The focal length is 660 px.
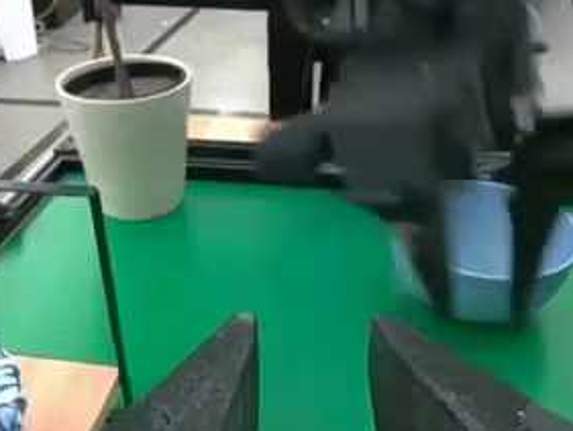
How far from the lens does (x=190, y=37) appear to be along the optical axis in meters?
4.02

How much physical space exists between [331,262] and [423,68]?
0.39 metres

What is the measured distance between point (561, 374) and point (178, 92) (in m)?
0.41

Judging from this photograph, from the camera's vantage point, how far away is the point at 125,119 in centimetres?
62.3

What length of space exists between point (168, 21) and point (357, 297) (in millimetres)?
4032

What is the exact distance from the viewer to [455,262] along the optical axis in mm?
597

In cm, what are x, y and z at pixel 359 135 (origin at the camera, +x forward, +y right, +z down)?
(22.7, 2.5, -2.7)

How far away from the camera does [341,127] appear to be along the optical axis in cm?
23.0

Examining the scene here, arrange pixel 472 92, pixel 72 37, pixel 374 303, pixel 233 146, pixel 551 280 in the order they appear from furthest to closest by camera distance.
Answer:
pixel 72 37 > pixel 233 146 > pixel 374 303 > pixel 551 280 > pixel 472 92

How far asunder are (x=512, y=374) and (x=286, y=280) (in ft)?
0.67

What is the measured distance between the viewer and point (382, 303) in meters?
0.57

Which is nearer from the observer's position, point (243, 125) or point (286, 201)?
point (286, 201)

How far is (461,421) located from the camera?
0.07m

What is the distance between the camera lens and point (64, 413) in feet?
1.32

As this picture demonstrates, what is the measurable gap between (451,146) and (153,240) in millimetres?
473

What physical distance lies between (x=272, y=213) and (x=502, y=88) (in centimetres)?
45.5

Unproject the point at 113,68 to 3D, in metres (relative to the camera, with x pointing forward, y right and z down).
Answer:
(0.697, -0.185, -0.156)

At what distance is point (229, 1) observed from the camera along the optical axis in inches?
42.93

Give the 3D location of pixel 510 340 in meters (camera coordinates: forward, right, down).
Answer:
(0.531, 0.177, 0.099)

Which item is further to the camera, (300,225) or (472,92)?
(300,225)

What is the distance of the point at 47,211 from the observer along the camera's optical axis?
699 mm

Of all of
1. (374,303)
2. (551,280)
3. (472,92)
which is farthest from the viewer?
(374,303)
